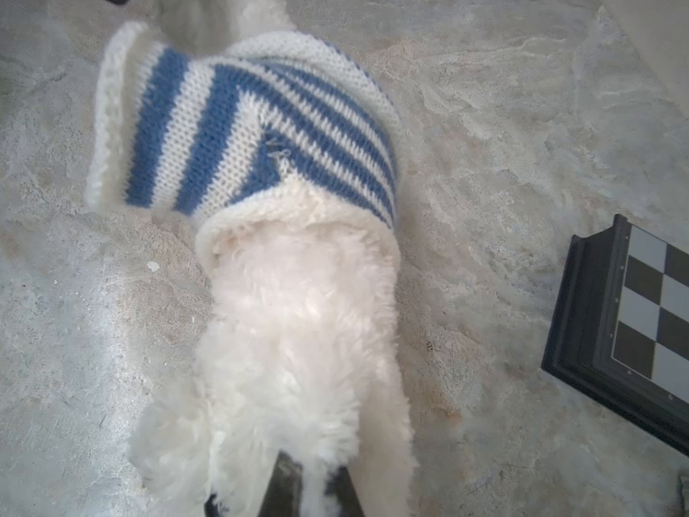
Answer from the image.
Query: does the tool need to go right to center on the chessboard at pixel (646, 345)
A: Yes B: No
Result: A: Yes
Query: How far forward along the gripper's pointing direction does the chessboard sit relative to the gripper's fingertips?
A: 0.158 m B: 0.398 m C: 0.100 m D: 0.251 m
Result: C: 0.100 m
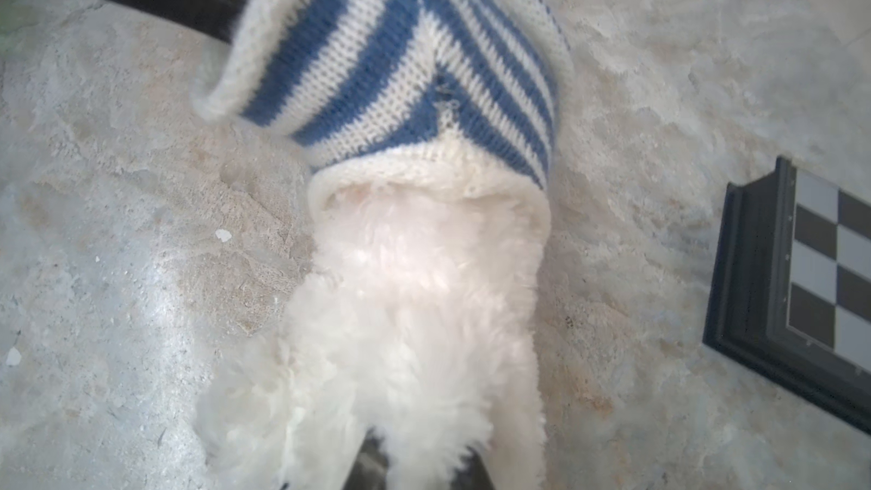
Query: does the tool need to go right to center on the chessboard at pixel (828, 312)
A: No B: Yes
Result: B: Yes
Query: How far forward along the gripper's pointing direction does the chessboard sit relative to the gripper's fingertips?
A: 0.307 m B: 0.061 m C: 0.104 m D: 0.179 m
Result: C: 0.104 m
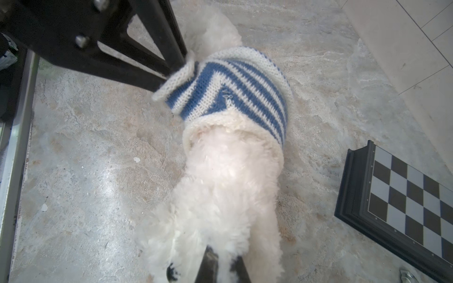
Query: does the tool need to go right to center on the chessboard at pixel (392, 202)
A: Yes B: No
Result: A: Yes
Query: How far forward along the gripper's pointing direction does the chessboard sit relative to the gripper's fingertips?
A: 0.110 m B: 0.225 m C: 0.459 m D: 0.054 m
Result: A: 0.110 m
